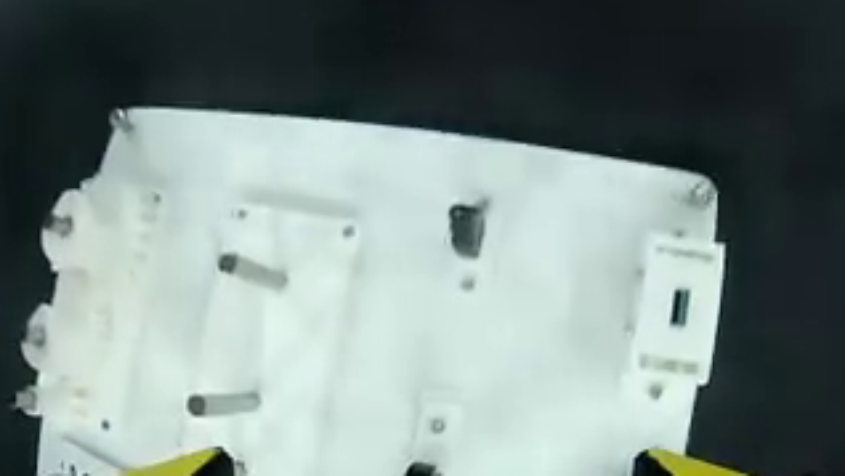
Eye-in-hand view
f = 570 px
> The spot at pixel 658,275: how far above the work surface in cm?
2.4 cm
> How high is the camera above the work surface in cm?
21.4 cm
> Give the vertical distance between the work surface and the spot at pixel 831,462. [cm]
0.0 cm
